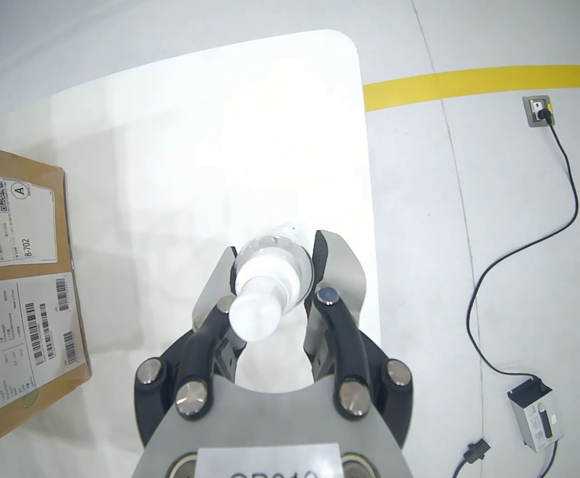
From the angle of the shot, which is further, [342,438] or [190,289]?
[190,289]

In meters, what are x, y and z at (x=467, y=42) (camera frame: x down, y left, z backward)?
(-0.739, -0.681, -0.693)

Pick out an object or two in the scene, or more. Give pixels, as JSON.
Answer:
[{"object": "clear bottle", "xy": [272, 267]}]

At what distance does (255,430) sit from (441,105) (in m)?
0.99

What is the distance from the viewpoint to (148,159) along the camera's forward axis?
20.7 cm

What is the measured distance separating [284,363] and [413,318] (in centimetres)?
69.0

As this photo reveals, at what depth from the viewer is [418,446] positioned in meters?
0.73

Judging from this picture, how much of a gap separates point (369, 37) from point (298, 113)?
2.899ft

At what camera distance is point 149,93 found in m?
0.20

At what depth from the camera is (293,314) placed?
200mm

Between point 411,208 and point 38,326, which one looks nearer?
point 38,326

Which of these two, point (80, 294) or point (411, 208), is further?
point (411, 208)

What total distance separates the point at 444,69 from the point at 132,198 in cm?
104.8

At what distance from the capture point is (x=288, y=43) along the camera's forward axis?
0.19 m

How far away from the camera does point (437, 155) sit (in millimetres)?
701

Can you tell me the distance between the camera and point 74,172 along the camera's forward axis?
8.55 inches

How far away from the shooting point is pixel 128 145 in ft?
0.69

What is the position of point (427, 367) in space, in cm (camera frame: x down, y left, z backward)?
(41.8, -48.9, -71.9)
